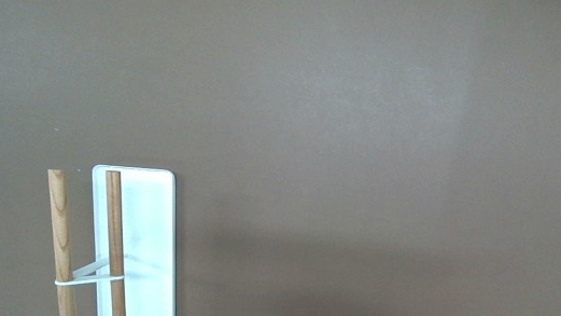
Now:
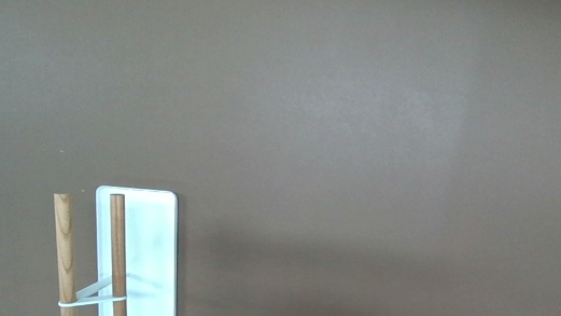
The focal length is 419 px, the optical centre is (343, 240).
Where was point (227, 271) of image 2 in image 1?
[226, 251]
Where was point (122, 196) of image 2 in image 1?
[118, 173]
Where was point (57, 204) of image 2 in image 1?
[51, 180]
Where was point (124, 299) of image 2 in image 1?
[122, 278]
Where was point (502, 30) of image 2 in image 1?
[507, 2]
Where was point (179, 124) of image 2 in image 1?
[176, 101]
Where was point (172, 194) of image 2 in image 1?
[170, 173]
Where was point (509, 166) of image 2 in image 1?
[513, 143]
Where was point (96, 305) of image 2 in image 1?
[94, 284]
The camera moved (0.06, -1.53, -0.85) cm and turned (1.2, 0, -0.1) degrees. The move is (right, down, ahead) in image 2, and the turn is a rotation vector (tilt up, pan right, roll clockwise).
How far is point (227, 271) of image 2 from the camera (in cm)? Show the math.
Same point in image 1: (226, 251)
Lens distortion: small
Without the rotation = (226, 251) rotated by (-1.2, 0, 0.1) degrees = (226, 260)
Parallax in y = 260 - 271 = -11 px
Pixels from centre = 260 - 240 = 20 px
Depth = (focal length · move down - pixels from centre · move ahead) / parallax = (419 · (-1.53) - 20 · (-0.85)) / (-11) = (-641.07 - (-17)) / (-11) = -624.07 / (-11) = 56.7 cm
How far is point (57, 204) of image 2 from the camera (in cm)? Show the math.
Same point in image 1: (51, 180)
Lens distortion: small
Without the rotation = (51, 180) rotated by (-1.2, 0, 0.1) degrees = (52, 188)
Parallax in y = 188 - 204 = -16 px
Pixels from centre = 188 - 240 = -52 px
Depth = (focal length · move down - pixels from centre · move ahead) / parallax = (419 · (-1.53) - (-52) · (-0.85)) / (-16) = (-641.07 - 44.2) / (-16) = -685.27 / (-16) = 42.8 cm
